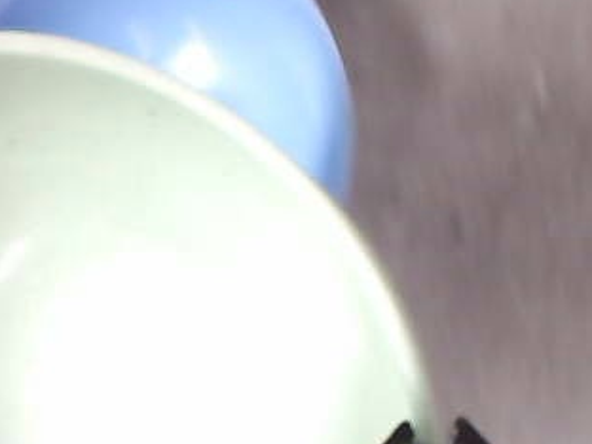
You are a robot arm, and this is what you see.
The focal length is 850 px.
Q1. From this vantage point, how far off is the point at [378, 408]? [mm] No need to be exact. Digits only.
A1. 147

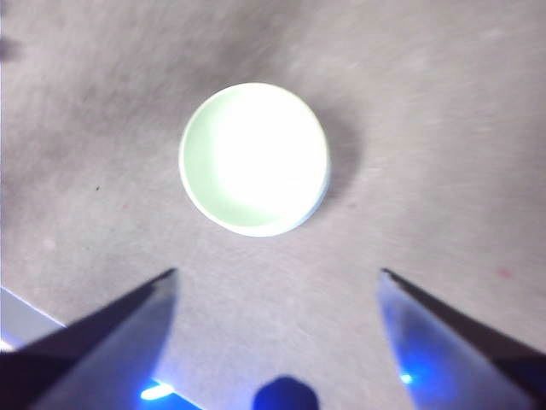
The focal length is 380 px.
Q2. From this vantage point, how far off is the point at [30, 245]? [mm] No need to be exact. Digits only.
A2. 454

